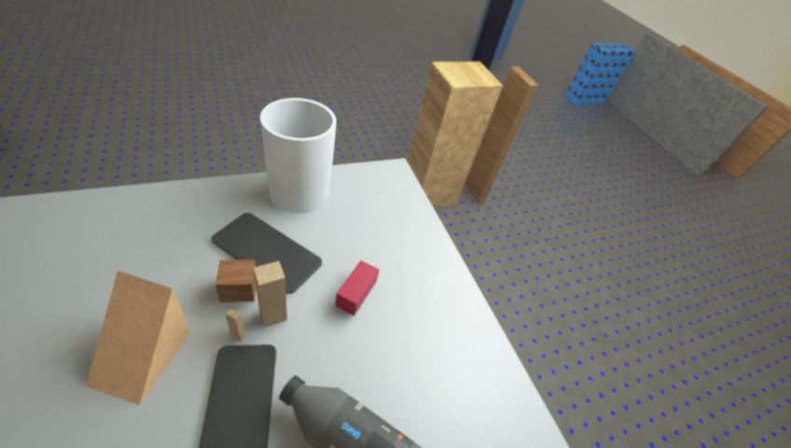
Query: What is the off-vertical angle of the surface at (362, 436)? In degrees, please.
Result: 84
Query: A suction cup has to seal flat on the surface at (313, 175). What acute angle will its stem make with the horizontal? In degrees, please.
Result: 2
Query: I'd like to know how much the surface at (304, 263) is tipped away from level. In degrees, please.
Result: 0
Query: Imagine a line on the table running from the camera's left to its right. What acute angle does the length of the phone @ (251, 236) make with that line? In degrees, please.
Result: 32
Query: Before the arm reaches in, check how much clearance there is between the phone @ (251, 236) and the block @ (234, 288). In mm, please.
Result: 5
